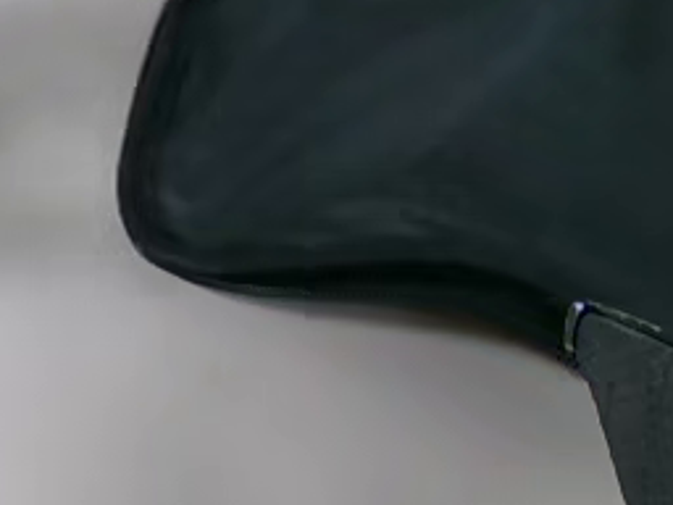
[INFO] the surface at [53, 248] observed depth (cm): 24
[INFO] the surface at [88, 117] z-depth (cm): 27
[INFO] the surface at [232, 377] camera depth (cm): 22
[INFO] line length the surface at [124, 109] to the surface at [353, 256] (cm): 9
